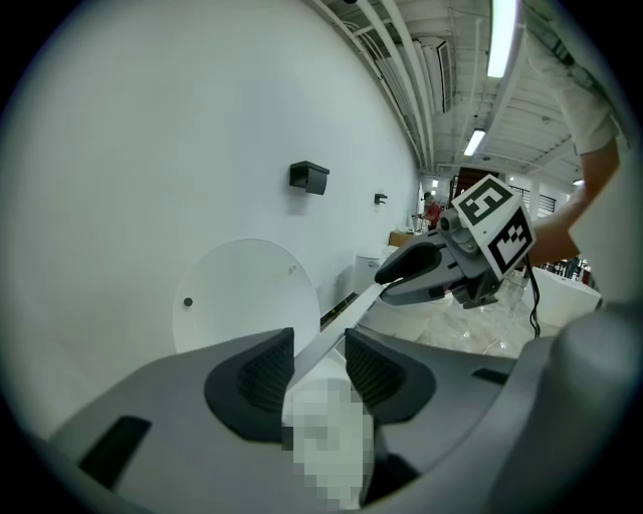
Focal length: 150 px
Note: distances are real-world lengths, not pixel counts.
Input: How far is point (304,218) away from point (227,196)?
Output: Approximately 406 mm.
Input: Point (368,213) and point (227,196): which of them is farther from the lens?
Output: Point (368,213).
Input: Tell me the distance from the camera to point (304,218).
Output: Approximately 792 mm.
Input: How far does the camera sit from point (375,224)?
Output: Approximately 1630 mm.
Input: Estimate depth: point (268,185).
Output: Approximately 586 mm.
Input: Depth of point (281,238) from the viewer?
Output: Approximately 708 mm.
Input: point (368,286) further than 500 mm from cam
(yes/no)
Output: Yes.
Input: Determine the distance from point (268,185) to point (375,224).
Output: Approximately 1338 mm.
